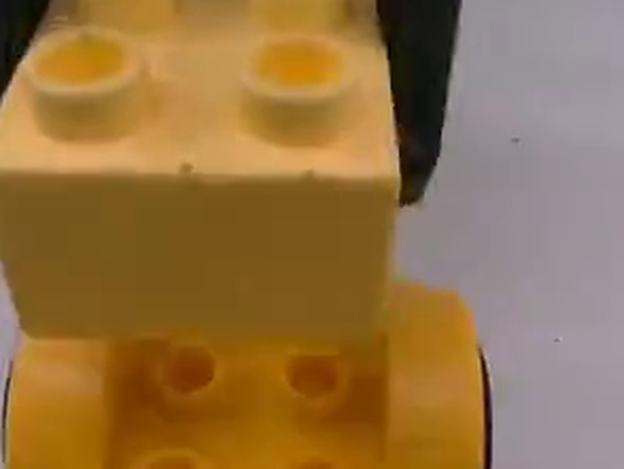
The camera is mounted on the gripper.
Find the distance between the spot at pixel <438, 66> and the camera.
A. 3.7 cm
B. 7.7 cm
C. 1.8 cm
B.

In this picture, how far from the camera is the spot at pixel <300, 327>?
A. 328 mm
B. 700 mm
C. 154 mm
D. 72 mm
D.

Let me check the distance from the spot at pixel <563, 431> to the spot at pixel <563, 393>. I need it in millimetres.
8 mm.

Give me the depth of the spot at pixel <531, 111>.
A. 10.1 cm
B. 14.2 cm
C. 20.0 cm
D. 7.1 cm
C.

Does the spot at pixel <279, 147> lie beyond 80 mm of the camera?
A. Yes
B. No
B.

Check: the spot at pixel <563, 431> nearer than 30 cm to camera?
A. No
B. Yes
B.

